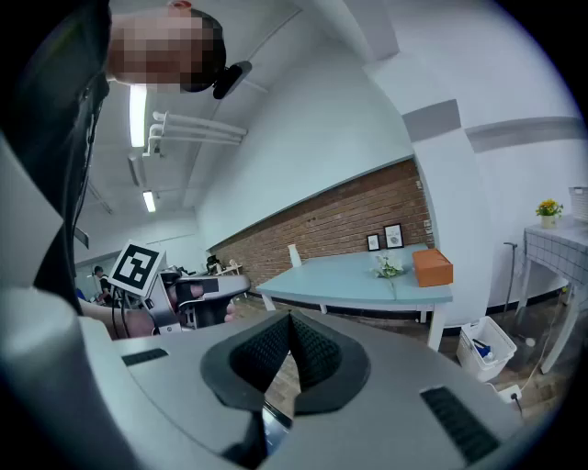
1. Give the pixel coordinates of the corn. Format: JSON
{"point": null}
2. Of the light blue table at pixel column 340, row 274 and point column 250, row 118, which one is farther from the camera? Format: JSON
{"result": "point column 250, row 118"}
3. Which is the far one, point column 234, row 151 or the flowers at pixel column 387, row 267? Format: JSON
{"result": "point column 234, row 151"}
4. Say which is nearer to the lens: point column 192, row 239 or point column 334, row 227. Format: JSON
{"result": "point column 334, row 227"}
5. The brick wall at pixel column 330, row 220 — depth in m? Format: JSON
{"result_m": 1.41}
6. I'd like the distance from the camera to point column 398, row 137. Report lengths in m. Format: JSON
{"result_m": 0.72}
